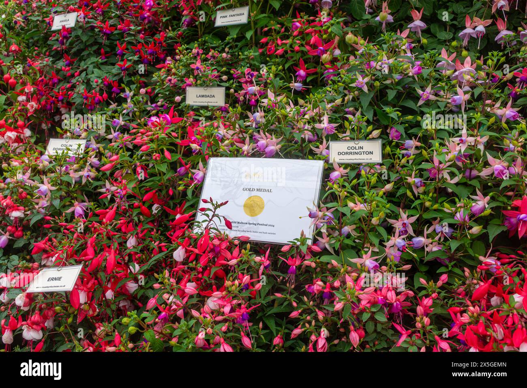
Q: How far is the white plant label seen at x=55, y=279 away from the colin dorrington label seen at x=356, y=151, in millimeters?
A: 790 millimeters
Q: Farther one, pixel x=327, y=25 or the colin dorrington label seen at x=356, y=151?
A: pixel x=327, y=25
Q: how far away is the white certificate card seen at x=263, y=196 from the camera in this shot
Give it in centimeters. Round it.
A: 144 centimeters
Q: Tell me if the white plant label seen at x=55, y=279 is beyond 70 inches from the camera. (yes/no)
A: no
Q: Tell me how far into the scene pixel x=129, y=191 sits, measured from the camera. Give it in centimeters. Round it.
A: 151 centimeters
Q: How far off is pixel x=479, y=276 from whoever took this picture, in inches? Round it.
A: 49 inches
